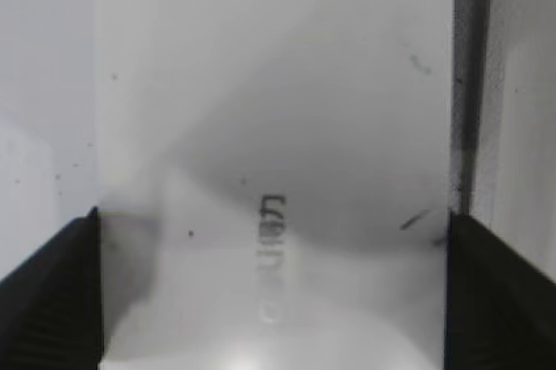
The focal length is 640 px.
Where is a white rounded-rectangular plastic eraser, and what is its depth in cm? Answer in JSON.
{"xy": [273, 92], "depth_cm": 10.7}
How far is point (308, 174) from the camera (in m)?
0.108
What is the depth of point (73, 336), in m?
0.102
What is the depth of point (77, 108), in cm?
16.4
